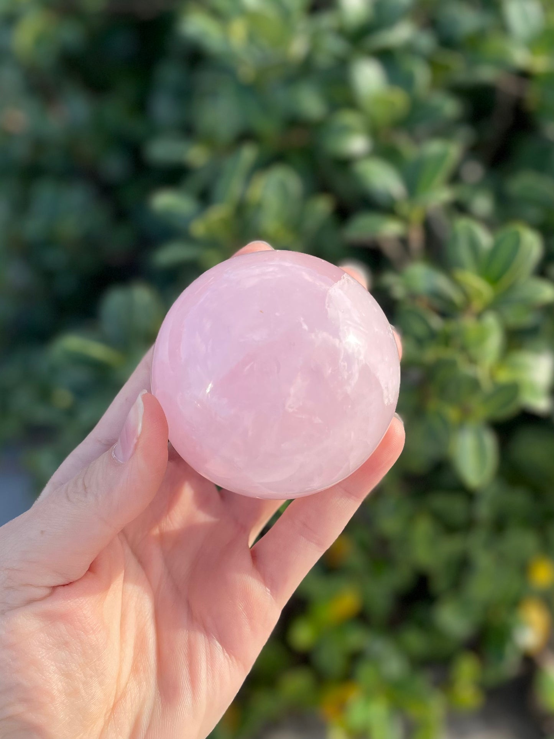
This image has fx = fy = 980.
What's the distance to point 0,623 from the camera position? Answer in a sentence.
I'd say 46.0cm.

From where this photo was taken, how far away is the green leaf @ 88,349? Tell me briefly.
Looks like 59.8cm.

Which is farther out, point 303,393 or point 225,601? Tell me briefly.
Point 225,601.

So how far is point 303,393 from the green leaf @ 88,349? Tell me briefly.
Just about 19.6cm.

